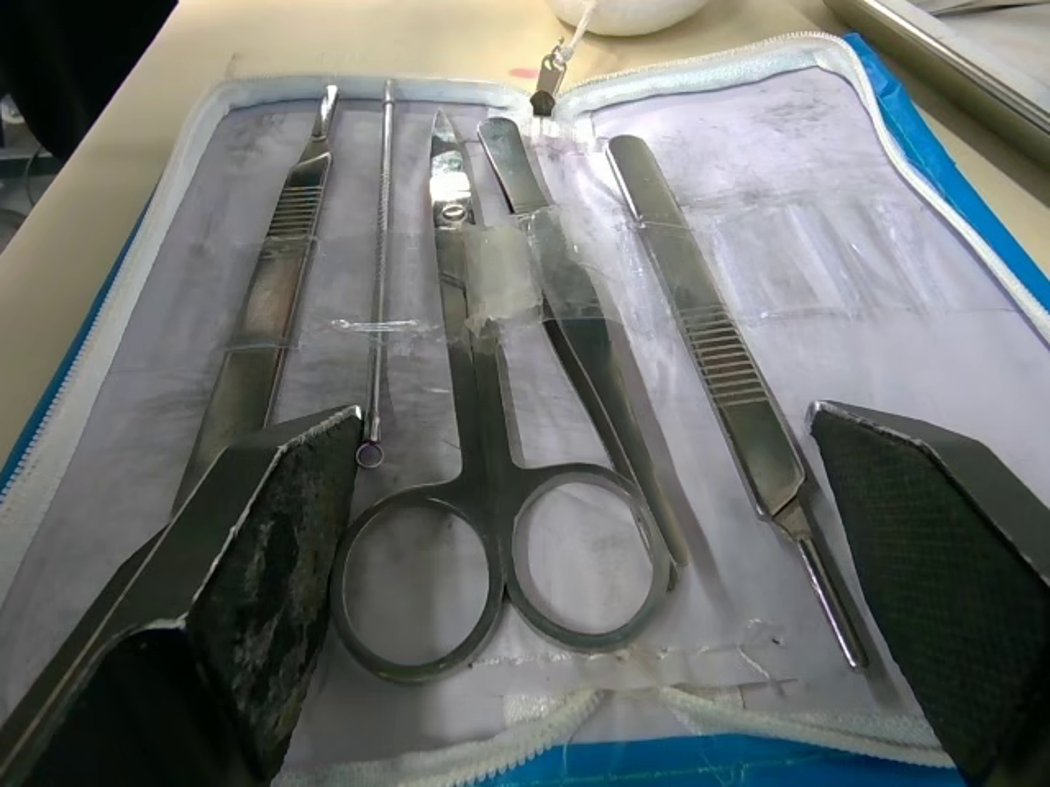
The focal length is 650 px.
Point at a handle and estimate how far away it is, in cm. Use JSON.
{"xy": [832, 607], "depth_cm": 8.4}
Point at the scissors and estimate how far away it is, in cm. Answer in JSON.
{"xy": [494, 491], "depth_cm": 9.6}
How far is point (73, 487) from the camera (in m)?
0.092
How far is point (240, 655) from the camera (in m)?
0.060
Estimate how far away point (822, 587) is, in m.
0.086
